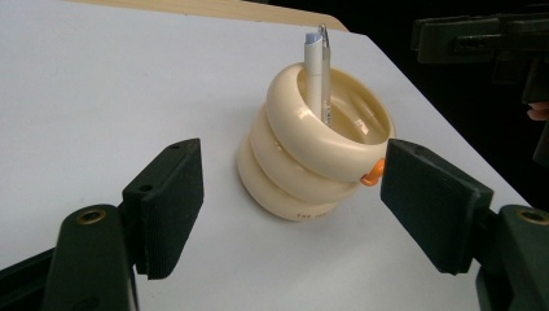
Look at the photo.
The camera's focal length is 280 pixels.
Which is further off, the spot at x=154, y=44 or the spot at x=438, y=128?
The spot at x=438, y=128, I'd say.
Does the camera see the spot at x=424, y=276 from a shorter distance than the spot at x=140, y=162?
no
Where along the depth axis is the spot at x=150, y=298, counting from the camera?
It's 16.4 cm away.
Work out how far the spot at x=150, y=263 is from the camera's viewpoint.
It's about 7.4 cm away.
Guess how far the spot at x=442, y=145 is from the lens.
Close to 43.3 cm.
